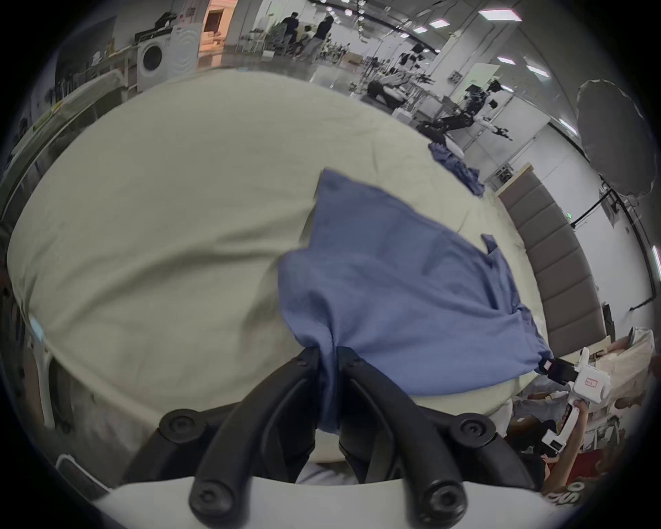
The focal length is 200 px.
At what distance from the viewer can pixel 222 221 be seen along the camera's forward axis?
0.19 meters

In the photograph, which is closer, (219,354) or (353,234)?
(219,354)

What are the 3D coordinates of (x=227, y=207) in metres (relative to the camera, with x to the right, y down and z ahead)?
(-0.120, -0.067, 0.201)

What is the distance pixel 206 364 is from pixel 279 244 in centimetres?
13.9

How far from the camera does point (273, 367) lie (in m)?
0.15

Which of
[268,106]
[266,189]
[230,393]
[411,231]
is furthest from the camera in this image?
[268,106]

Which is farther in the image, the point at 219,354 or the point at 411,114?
the point at 411,114

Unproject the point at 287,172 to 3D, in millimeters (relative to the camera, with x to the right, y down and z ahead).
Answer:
(-64, -140, 268)

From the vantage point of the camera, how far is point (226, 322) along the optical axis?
0.15 m

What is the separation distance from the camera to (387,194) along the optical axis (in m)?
0.32

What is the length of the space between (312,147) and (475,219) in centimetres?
53.4

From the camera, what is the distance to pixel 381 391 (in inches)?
2.50

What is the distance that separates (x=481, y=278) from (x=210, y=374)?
46.3cm

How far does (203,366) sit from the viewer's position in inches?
4.97

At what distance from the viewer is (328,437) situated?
0.13 m

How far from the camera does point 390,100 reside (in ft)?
8.81

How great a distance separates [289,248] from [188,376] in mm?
161

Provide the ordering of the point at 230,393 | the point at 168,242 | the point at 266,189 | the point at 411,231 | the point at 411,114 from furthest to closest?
the point at 411,114 > the point at 411,231 > the point at 266,189 > the point at 168,242 > the point at 230,393

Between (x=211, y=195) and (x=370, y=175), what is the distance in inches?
11.21

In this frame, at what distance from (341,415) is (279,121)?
0.49m

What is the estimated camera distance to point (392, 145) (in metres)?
0.50

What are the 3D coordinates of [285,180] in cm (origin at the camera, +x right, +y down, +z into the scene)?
(-6.4, -12.1, 25.7)
